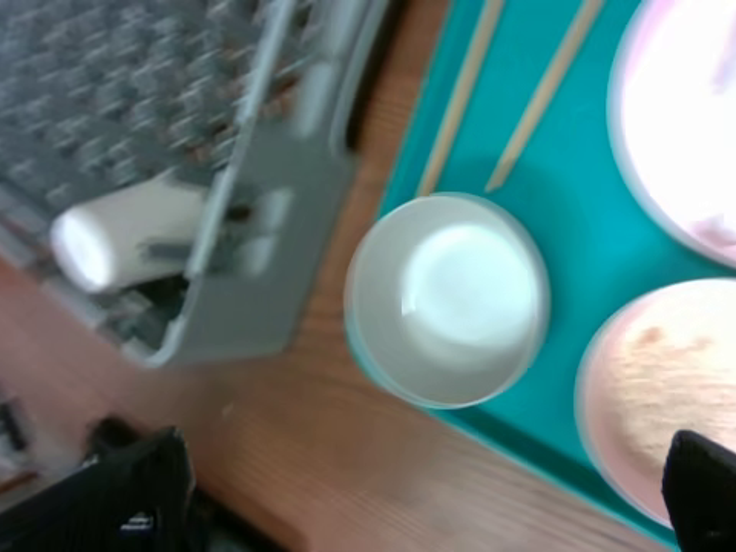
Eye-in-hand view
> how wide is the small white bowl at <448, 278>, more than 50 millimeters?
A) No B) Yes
B) Yes
